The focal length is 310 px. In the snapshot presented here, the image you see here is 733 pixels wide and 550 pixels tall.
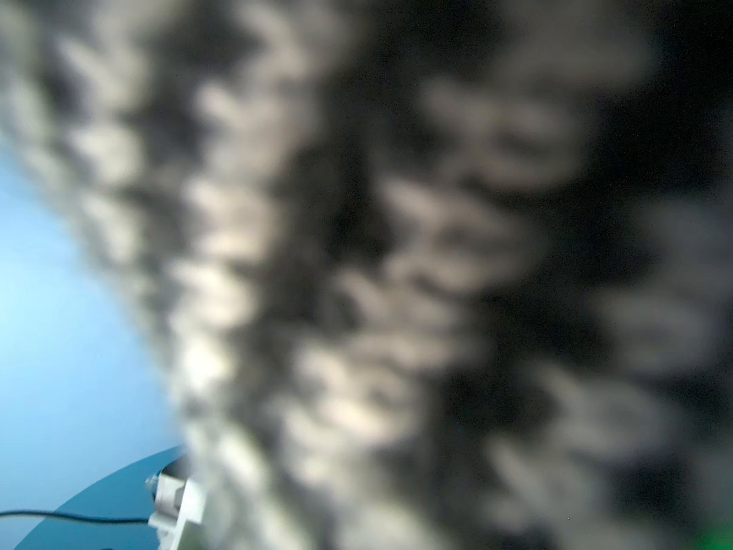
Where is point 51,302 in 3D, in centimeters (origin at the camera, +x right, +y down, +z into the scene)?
(-48.0, 3.9, 51.4)

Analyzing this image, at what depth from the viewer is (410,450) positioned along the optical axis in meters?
0.059

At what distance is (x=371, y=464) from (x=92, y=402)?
0.703m

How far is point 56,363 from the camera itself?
536 millimetres

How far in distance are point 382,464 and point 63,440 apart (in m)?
0.740

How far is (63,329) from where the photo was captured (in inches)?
20.82

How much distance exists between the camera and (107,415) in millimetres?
579

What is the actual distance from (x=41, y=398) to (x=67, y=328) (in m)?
0.111

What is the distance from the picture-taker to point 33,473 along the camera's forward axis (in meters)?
0.550

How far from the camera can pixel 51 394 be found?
1.779 ft

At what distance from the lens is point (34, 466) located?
0.550 metres

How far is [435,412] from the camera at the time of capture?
57 mm

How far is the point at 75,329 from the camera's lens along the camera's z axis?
0.534 meters

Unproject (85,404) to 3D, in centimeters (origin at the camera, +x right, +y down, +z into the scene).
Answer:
(-46.6, 20.2, 56.3)

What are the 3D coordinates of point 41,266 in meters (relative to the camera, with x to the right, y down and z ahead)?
(-0.480, -0.012, 0.496)
